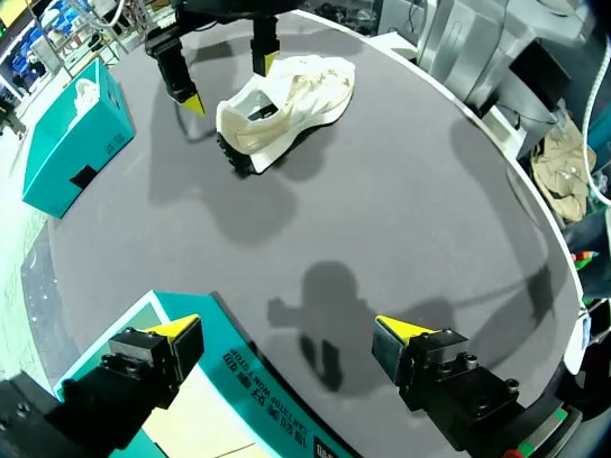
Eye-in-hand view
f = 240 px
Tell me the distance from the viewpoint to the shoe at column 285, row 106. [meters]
0.292 meters
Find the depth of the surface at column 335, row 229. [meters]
0.330 meters
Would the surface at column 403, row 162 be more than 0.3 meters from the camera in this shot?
yes
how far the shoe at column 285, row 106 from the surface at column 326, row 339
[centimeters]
31.6 centimeters
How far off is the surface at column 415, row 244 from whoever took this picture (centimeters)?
32.1 centimeters
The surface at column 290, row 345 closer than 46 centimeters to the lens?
yes
